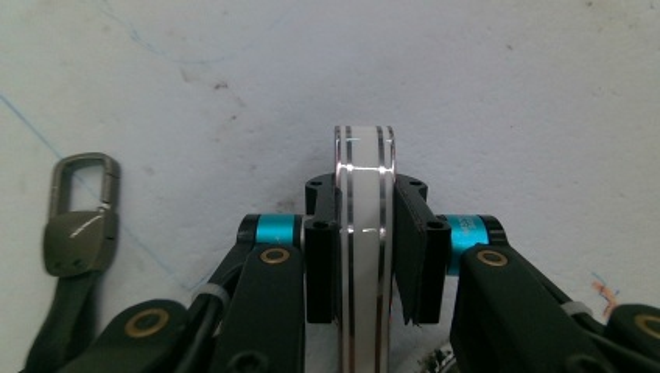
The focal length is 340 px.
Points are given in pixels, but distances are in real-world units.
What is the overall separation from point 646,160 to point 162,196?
172 millimetres

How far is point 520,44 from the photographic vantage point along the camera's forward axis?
0.13 meters

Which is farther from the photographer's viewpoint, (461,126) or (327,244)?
(461,126)

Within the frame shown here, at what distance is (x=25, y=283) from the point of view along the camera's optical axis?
116mm

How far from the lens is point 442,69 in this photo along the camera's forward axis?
12.9 centimetres

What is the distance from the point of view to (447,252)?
2.93 inches

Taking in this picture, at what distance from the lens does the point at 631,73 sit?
12.6cm

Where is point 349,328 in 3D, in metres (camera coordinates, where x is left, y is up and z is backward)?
(-0.005, -0.036, -0.086)

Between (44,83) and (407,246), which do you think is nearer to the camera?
(407,246)

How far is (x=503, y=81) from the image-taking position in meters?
0.13

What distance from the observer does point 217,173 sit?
0.12 m

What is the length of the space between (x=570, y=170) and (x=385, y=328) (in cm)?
8.9

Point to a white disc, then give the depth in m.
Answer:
(366, 233), 0.085 m

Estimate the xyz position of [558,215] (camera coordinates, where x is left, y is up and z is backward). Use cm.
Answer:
(-7.8, -1.0, -11.5)

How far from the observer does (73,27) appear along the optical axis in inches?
5.50

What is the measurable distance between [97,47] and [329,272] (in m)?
0.14

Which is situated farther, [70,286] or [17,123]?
[17,123]
